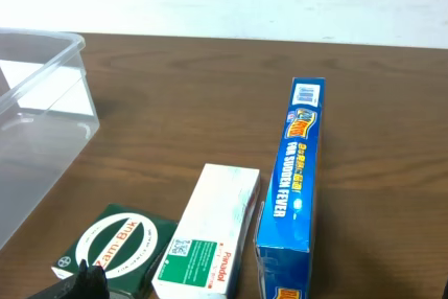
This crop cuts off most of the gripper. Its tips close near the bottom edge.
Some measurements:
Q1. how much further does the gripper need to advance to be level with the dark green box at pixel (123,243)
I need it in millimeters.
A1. 128 mm

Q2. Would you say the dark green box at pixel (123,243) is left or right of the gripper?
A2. left

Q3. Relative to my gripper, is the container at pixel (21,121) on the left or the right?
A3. left

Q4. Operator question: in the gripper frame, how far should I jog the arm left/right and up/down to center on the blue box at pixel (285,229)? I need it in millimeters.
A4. 5 mm to the right and 22 mm down

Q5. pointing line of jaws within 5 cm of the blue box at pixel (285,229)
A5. yes

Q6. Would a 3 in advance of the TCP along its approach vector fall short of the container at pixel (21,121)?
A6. yes

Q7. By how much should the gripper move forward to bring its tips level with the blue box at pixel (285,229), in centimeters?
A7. 6.5 cm

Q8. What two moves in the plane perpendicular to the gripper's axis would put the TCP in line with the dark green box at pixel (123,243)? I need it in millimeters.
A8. 110 mm to the left and 77 mm down

